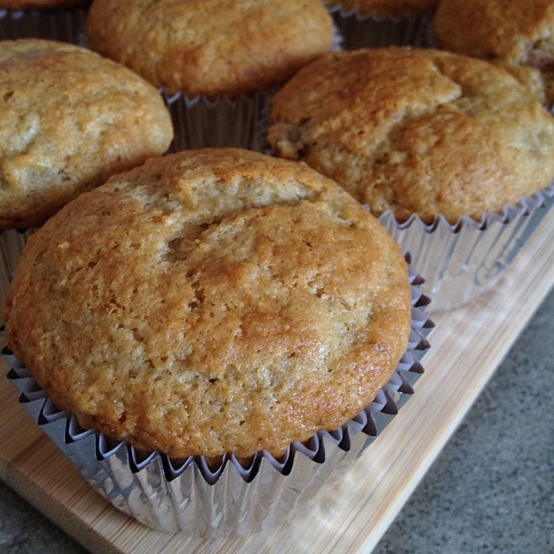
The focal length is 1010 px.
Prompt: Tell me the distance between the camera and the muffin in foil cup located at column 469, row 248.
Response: The muffin in foil cup located at column 469, row 248 appears at a camera distance of 24.6 cm.

